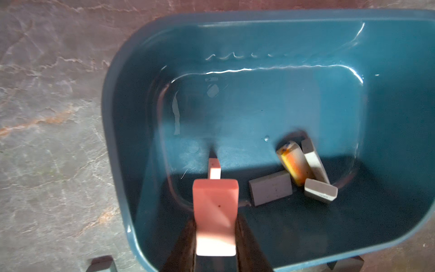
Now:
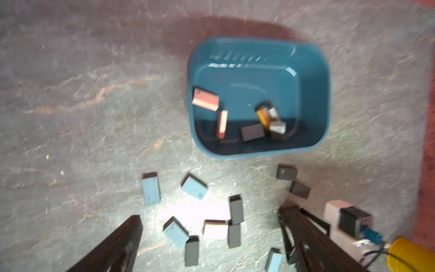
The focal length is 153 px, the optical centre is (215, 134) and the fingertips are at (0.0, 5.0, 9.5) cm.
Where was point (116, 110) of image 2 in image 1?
[24, 169]
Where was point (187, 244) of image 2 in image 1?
out of view
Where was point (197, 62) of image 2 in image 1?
[155, 72]
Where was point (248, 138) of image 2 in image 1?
[263, 200]
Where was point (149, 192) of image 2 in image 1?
out of view
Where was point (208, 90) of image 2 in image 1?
[187, 119]
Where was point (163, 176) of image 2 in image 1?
[123, 260]
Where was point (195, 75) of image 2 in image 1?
[158, 95]
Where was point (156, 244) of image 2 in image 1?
out of view
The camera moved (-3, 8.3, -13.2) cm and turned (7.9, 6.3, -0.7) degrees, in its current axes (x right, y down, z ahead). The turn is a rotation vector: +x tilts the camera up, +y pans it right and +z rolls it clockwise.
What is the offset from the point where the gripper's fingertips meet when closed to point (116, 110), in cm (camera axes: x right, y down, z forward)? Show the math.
Match in image 1: (24, 169)
Lens distortion: small
Corrected for the turn = (24, 169) rotated by (-7.9, -6.3, 0.7) degrees = (-38, 197)
Shift in x = -38 - 116 = -154 px
Pixels from centre = -38 - 215 = -253 px
Depth = (focal length · move right - pixels from centre · move ahead) / shift = (153 · (-3) - (-253) · (-13.2)) / (-154) = (-459 - 3339.6) / (-154) = -3798.6 / (-154) = 24.7 cm
Right of the camera ≈ -16.1 cm
Down from the camera ≈ -3.7 cm
Offset = (right, down, depth) - fingertips = (-16.1, -3.7, 24.7) - (0.0, 5.0, 9.5) = (-16.1, -8.7, 15.2) cm
Would closing now pinch that exact spot? no
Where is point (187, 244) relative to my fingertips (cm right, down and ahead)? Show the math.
Match in image 1: out of view, so can't triangulate
Estimated depth ≈ 27.8 cm
Right of the camera ≈ -5.2 cm
Down from the camera ≈ 18.7 cm
Offset = (right, down, depth) - fingertips = (-5.2, 18.7, 27.8) - (0.0, 5.0, 9.5) = (-5.2, 13.7, 18.3) cm
Would closing now pinch that exact spot? no
